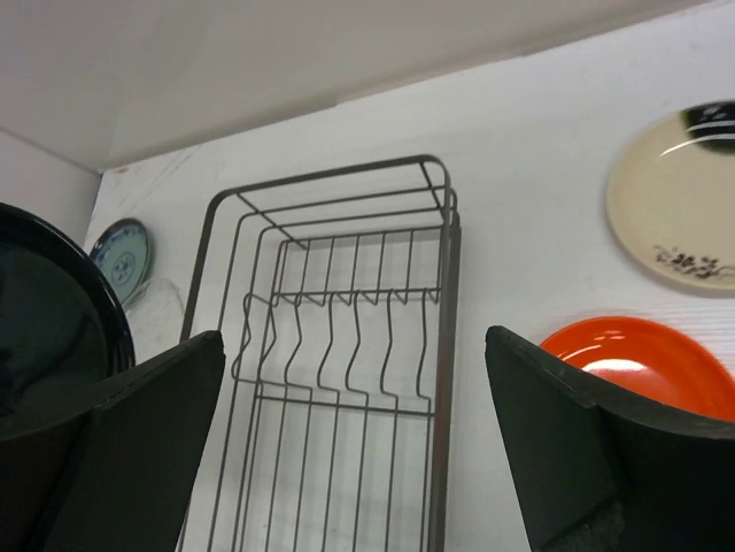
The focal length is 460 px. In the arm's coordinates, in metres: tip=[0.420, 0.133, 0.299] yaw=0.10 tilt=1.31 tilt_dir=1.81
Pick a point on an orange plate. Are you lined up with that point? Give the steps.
Orange plate: at (643, 363)
Spot straight below the gripper: (517, 415)
Offset right in the picture ≈ 0.096 m
Offset up in the picture ≈ 0.030 m
Picture right, in the arm's axes = (cos(yaw), sin(yaw)) = (cos(0.10), sin(0.10)) = (0.995, 0.100)
Picture up, in the arm's axes = (-sin(yaw), cos(yaw)) = (-0.100, 0.995)
Move = offset right * picture right + offset up * picture up = 0.096 * (0.995, 0.100) + 0.030 * (-0.100, 0.995) = (0.093, 0.039) m
Target = tip + move = (0.420, 0.133) + (0.093, 0.039) = (0.513, 0.172) m
Length of the move = sqrt(0.093^2 + 0.039^2) = 0.101 m
Lined up (within 0.02 m)? 0.101 >= 0.02, so no
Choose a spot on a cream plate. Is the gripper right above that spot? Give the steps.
Cream plate: at (678, 213)
Spot straight below the gripper: (517, 415)
Offset right in the picture ≈ 0.144 m
Offset up in the picture ≈ 0.141 m
Picture right, in the arm's axes = (cos(yaw), sin(yaw)) = (cos(0.10), sin(0.10)) = (0.995, 0.100)
Picture up, in the arm's axes = (-sin(yaw), cos(yaw)) = (-0.100, 0.995)
Move = offset right * picture right + offset up * picture up = 0.144 * (0.995, 0.100) + 0.141 * (-0.100, 0.995) = (0.129, 0.155) m
Target = tip + move = (0.420, 0.133) + (0.129, 0.155) = (0.549, 0.288) m
Length of the move = sqrt(0.129^2 + 0.155^2) = 0.202 m
Lined up (within 0.02 m)? 0.202 >= 0.02, so no
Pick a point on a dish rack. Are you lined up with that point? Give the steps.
Dish rack: at (333, 345)
Spot straight below the gripper: (517, 415)
Offset right in the picture ≈ -0.174 m
Offset up in the picture ≈ 0.079 m
Picture right, in the arm's axes = (cos(yaw), sin(yaw)) = (cos(0.10), sin(0.10)) = (0.995, 0.100)
Picture up, in the arm's axes = (-sin(yaw), cos(yaw)) = (-0.100, 0.995)
Move = offset right * picture right + offset up * picture up = -0.174 * (0.995, 0.100) + 0.079 * (-0.100, 0.995) = (-0.181, 0.061) m
Target = tip + move = (0.420, 0.133) + (-0.181, 0.061) = (0.239, 0.194) m
Length of the move = sqrt((-0.181)^2 + 0.061^2) = 0.191 m
Lined up (within 0.02 m)? 0.191 >= 0.02, so no
